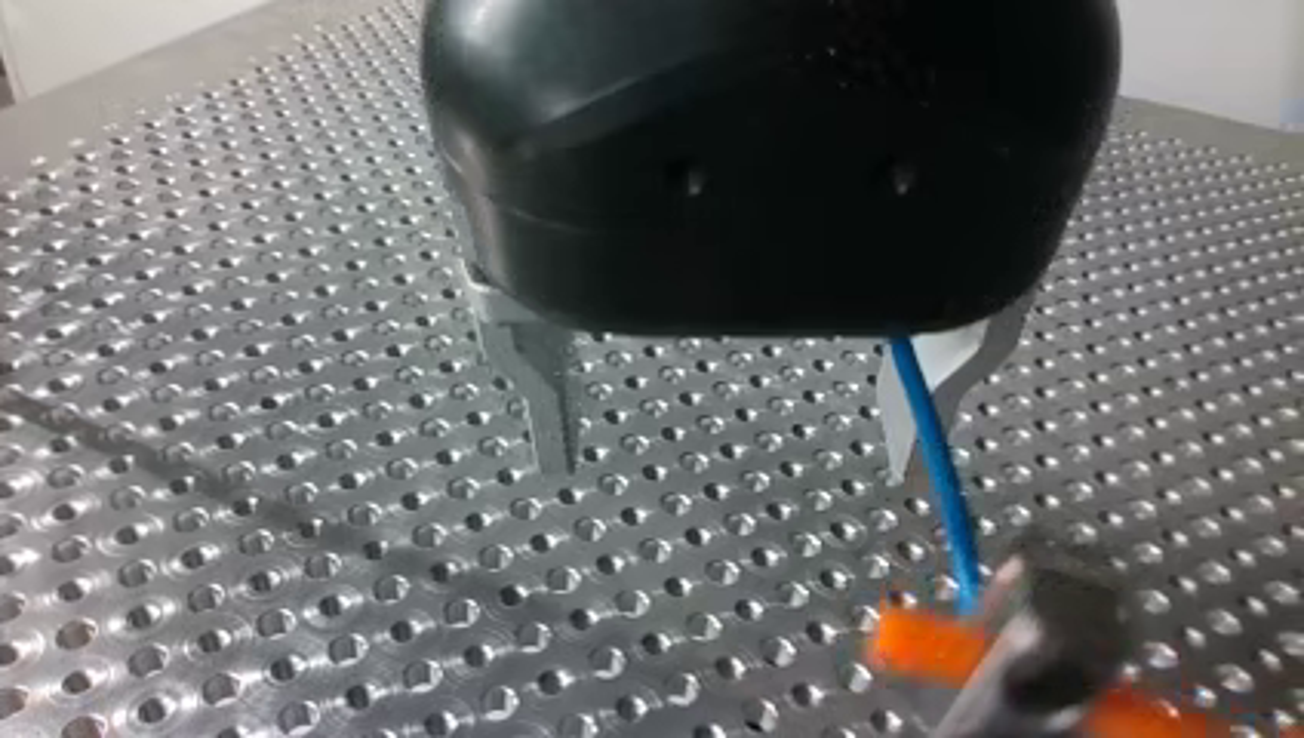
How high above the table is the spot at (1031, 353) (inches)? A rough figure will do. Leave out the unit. 0
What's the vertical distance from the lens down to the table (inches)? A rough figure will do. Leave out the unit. 8
